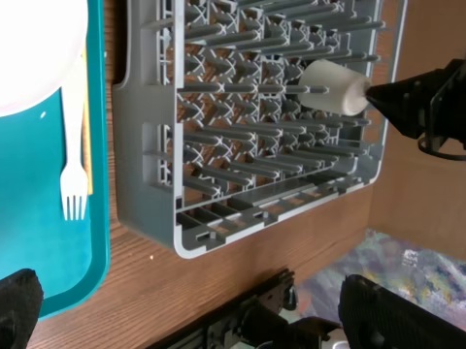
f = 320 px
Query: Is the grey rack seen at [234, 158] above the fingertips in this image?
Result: yes
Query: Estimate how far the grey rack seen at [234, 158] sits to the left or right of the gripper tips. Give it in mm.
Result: right by 61mm
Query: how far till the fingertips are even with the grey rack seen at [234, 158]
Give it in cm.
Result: 34.4cm
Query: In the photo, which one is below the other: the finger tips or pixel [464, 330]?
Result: pixel [464, 330]
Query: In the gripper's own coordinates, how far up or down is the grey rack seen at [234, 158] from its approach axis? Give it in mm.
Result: down by 104mm
